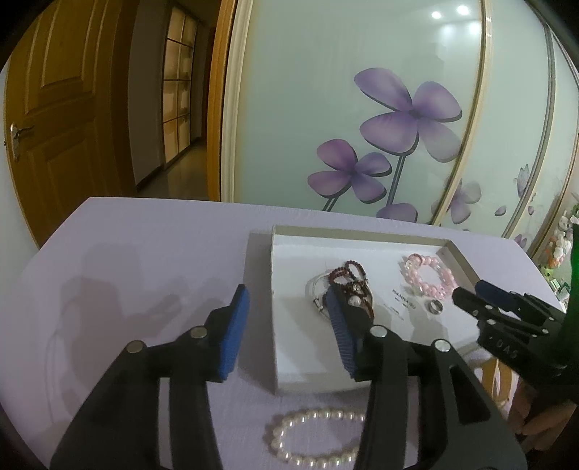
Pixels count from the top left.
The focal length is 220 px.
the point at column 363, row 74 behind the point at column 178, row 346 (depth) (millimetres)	404
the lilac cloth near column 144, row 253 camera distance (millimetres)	229
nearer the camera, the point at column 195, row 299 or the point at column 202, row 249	point at column 195, row 299
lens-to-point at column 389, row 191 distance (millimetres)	709
